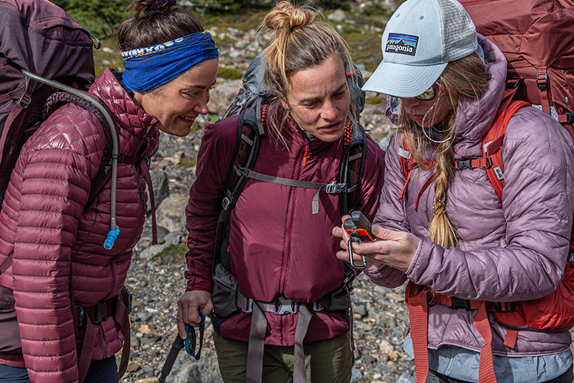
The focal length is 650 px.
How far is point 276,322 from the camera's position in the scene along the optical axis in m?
2.65

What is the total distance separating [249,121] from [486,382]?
4.26 ft

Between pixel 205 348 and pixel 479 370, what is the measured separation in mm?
2984

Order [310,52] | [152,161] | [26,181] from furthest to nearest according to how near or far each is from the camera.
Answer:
[152,161], [310,52], [26,181]

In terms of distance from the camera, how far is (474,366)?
7.22ft

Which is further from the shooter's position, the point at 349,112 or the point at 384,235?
the point at 349,112

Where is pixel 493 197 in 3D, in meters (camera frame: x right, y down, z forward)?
(0.66, 0.02, 2.10)

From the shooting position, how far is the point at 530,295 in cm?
201

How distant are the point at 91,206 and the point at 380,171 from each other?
1.24 m

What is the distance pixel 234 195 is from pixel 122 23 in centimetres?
80

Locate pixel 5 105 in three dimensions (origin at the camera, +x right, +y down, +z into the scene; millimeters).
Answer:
(-923, -281, 2094)

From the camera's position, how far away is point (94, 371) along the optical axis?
242 centimetres

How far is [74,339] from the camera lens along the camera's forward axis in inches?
82.1

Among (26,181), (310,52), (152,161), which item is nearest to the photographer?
(26,181)

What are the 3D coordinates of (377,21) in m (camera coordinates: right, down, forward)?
(3.51, -6.61, 25.44)

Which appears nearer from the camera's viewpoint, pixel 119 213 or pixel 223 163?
pixel 119 213

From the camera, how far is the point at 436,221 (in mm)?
2188

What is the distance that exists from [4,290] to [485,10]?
1.88 meters

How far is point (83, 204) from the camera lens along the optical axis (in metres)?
2.05

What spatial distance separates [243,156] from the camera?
2627 mm

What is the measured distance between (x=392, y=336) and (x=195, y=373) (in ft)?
5.72

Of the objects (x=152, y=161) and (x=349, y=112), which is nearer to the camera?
(x=349, y=112)

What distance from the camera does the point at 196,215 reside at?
9.21 feet
